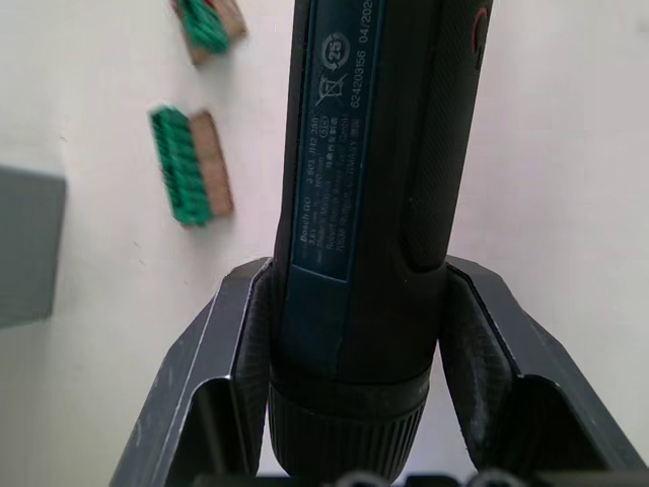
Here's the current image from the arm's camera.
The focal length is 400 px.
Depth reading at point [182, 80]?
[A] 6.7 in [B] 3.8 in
A
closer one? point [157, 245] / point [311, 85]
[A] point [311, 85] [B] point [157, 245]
A
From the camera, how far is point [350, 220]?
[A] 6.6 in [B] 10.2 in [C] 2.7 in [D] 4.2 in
C
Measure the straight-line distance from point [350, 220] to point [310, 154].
0.5 in
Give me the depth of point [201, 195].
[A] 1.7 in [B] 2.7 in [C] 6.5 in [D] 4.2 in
C
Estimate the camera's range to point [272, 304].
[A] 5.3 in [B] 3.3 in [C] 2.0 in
B
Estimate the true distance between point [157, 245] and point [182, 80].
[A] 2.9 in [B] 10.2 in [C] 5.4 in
A
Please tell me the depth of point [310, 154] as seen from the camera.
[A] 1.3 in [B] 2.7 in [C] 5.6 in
B
